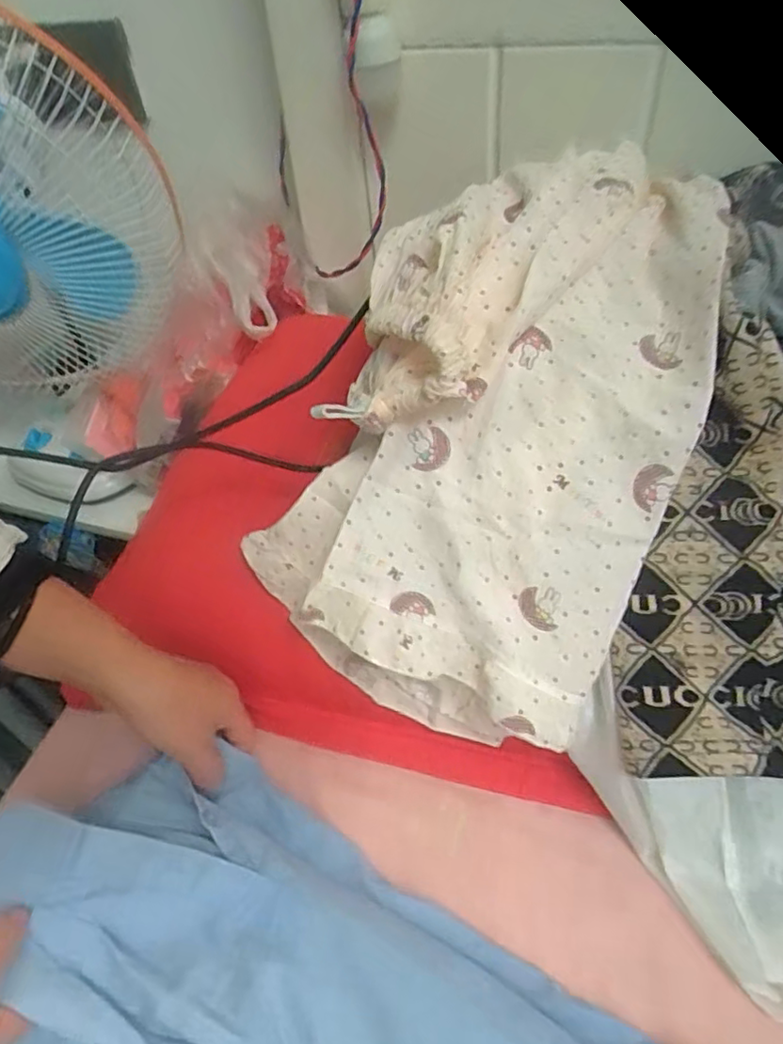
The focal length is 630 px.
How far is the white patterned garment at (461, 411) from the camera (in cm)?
36.9
